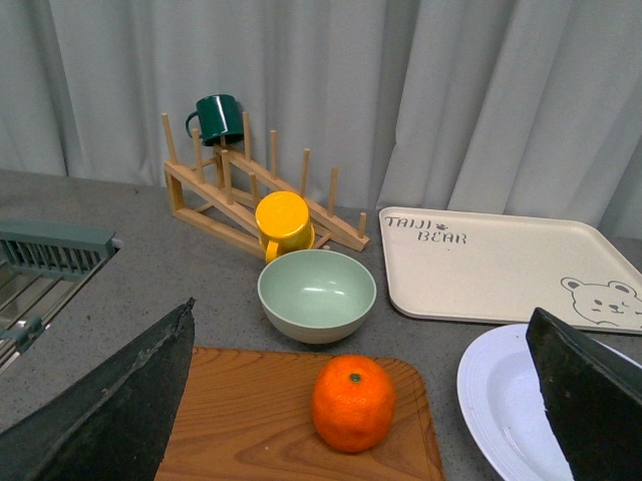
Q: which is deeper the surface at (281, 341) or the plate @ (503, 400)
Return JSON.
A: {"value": "surface at (281, 341)"}
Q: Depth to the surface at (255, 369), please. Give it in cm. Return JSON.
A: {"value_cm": 41.4}
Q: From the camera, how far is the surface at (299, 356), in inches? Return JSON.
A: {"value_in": 17.0}
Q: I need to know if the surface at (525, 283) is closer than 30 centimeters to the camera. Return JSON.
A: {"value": false}
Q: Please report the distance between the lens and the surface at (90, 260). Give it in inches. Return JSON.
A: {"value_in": 24.8}
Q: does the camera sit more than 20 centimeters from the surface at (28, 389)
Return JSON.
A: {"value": true}
